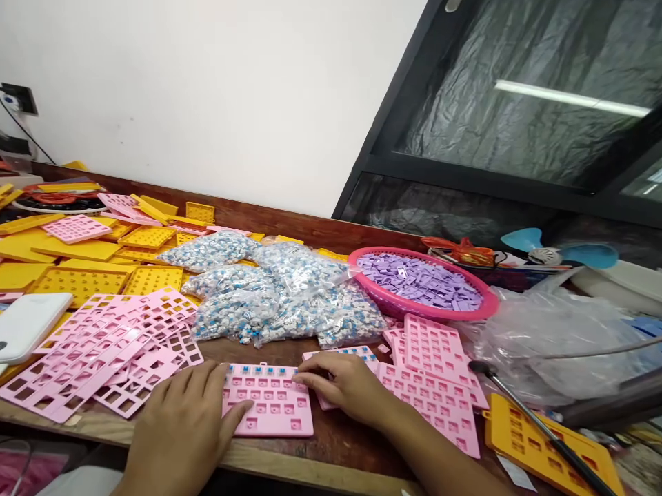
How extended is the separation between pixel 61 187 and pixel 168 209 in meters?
0.292

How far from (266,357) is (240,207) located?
0.611 m

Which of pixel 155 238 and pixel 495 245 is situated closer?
pixel 155 238

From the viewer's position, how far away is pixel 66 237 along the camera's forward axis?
0.403 meters

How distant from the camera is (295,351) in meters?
0.406

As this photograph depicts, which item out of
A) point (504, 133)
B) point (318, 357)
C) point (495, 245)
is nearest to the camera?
point (318, 357)

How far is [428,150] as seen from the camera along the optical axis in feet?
2.773

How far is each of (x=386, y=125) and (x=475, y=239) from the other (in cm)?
71.6

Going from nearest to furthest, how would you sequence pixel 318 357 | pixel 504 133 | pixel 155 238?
1. pixel 318 357
2. pixel 155 238
3. pixel 504 133

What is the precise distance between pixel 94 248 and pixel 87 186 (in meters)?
0.362

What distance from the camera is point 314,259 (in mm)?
548

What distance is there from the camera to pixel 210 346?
1.135 feet

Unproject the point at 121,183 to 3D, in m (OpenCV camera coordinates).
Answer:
(-0.750, -0.313, 0.649)

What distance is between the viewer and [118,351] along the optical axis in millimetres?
261

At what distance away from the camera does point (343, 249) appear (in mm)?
872

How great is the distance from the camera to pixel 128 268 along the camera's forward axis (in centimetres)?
42.1

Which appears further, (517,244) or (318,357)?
(517,244)

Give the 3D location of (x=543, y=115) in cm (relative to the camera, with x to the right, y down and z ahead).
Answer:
(60.9, -52.2, 79.4)

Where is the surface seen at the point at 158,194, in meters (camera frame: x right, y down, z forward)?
(-0.627, -0.264, 0.686)

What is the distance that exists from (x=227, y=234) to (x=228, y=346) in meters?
0.407

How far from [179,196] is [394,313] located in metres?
0.836

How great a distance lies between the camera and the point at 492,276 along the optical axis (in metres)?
0.773

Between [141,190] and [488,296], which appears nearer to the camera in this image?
[488,296]
